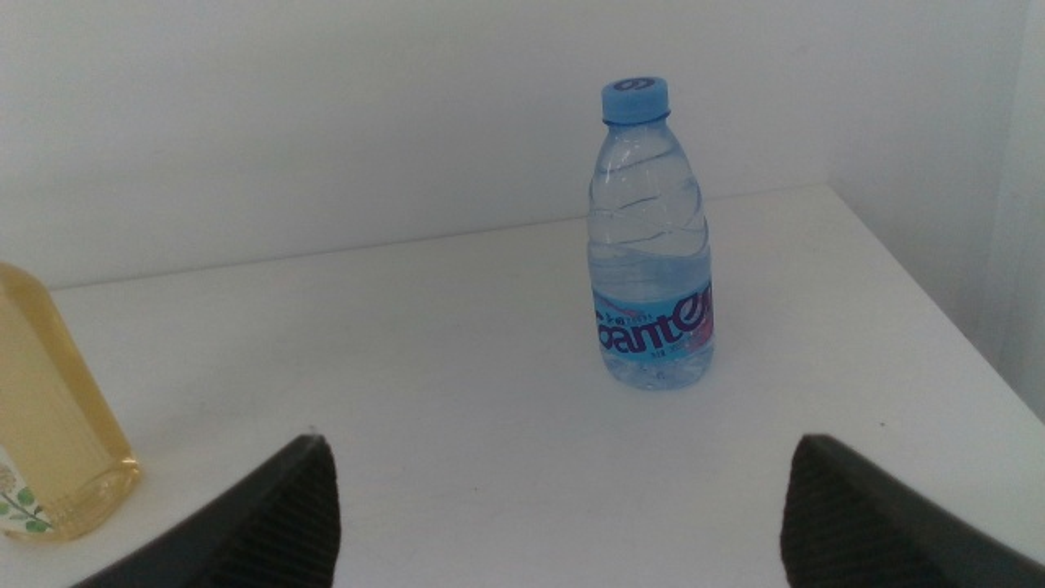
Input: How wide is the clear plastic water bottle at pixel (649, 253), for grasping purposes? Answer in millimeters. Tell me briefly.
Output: Best guess: 61 millimetres.
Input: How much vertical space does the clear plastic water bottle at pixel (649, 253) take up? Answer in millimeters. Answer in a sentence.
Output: It's 163 millimetres tall.
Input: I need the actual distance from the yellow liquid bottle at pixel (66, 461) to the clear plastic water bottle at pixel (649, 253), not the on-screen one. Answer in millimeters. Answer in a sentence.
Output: My estimate is 318 millimetres.
